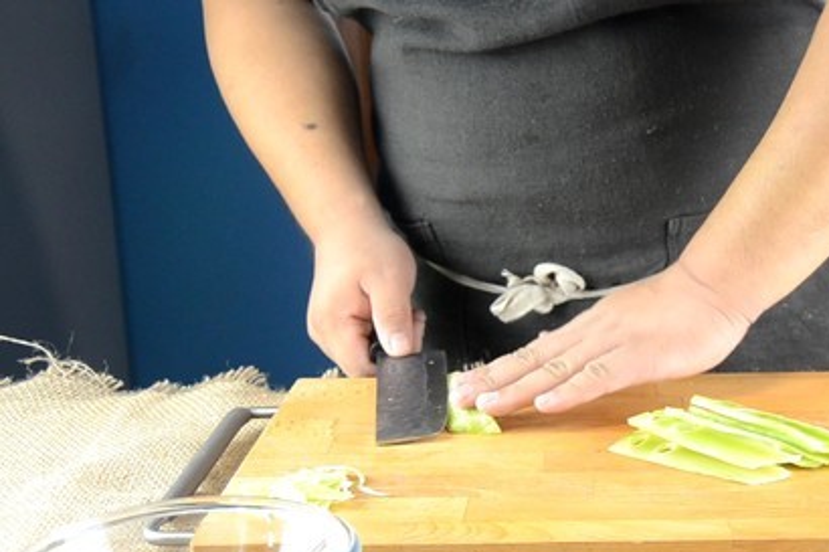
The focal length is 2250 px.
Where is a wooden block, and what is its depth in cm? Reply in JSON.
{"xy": [666, 510], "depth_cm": 118.9}
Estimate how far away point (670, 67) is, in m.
1.431
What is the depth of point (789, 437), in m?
1.251
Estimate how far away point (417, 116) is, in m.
1.498
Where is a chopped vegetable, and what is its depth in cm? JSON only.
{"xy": [734, 441], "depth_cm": 124.8}
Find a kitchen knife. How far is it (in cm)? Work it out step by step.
Position in the image: (409, 397)
Edge pixels: (399, 441), (421, 352)
Size in the image = sqrt((421 - 399)**2 + (441 - 352)**2) = 92 px
Actual size ~ 5.5 cm
Distance = focal length * actual size / size in the image = 2250 * 5.5 / 92 = 134.5 cm
